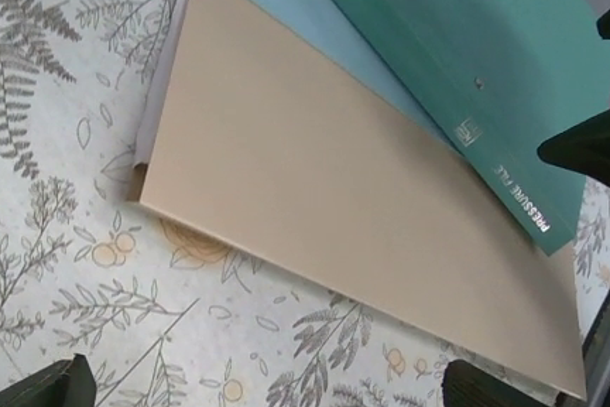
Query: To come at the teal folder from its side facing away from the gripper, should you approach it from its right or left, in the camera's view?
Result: right
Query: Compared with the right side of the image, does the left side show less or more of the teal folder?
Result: less
